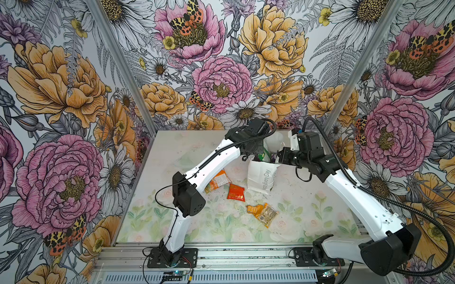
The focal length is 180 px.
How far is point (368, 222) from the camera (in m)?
0.438
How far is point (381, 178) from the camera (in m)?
0.823
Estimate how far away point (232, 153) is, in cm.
54.9
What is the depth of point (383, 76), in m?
0.808
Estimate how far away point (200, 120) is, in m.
1.197
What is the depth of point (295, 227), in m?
0.841
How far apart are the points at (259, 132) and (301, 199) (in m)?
0.514
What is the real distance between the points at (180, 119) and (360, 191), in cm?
103.7
